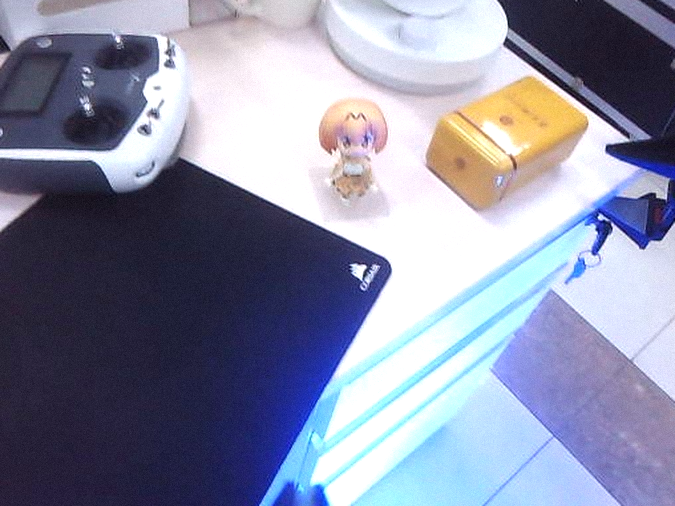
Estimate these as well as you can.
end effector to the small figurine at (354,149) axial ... 39.8 centimetres
